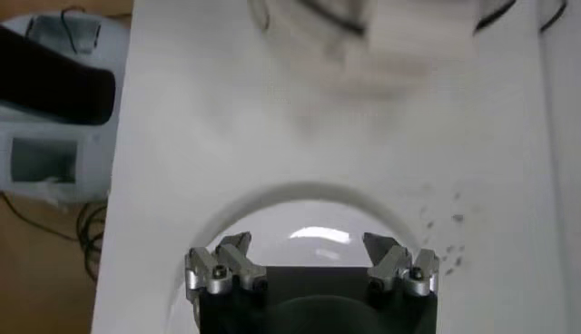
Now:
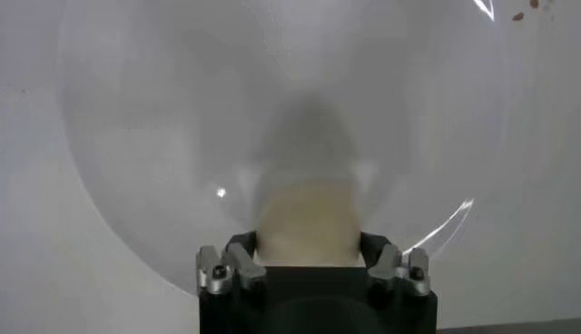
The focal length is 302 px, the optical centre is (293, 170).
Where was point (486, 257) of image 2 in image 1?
out of view
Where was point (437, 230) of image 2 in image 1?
out of view
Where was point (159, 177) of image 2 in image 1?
out of view
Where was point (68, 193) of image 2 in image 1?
out of view
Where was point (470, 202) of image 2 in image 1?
out of view
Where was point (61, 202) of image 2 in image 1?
out of view
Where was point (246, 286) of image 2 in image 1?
on the gripper
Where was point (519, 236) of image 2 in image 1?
out of view
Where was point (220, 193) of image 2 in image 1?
out of view
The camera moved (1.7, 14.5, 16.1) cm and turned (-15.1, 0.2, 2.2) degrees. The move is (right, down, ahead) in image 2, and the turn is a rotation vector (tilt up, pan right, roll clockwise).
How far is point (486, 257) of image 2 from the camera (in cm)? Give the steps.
In image 1: out of view, so can't triangulate
Depth ≈ 27.5 cm
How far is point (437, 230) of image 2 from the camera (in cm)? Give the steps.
In image 1: out of view, so can't triangulate
Depth ≈ 26.1 cm
